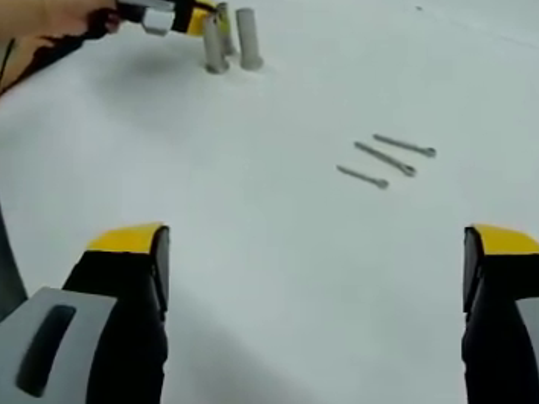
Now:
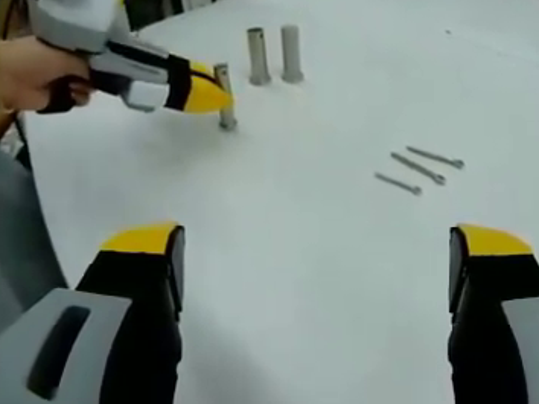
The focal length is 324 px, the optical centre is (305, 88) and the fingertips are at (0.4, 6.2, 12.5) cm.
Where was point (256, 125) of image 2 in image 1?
[216, 115]
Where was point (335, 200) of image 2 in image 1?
[295, 196]
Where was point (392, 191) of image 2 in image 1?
[356, 184]
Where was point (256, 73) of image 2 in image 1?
[212, 61]
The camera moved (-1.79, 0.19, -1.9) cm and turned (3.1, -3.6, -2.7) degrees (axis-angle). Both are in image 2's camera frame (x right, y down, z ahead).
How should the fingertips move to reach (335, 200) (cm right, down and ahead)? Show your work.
In image 1: (295, 196)
Lens distortion: too large to triangulate
Depth ≈ 22.7 cm
Right of the camera ≈ 2.2 cm
Down from the camera ≈ 8.2 cm
From the fingertips = (right, down, depth) - fingertips = (2.2, 8.2, 22.7) - (0.4, 6.2, 12.5) = (1.8, 2.0, 10.2) cm
Is that point where the fingertips would close? no
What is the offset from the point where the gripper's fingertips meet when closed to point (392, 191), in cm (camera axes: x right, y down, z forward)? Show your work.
In image 1: (356, 184)
Lens distortion: too large to triangulate
Depth ≈ 23.1 cm
Right of the camera ≈ 6.6 cm
Down from the camera ≈ 7.8 cm
From the fingertips = (right, down, depth) - fingertips = (6.6, 7.8, 23.1) - (0.4, 6.2, 12.5) = (6.2, 1.6, 10.6) cm
Is that point where the fingertips would close? no
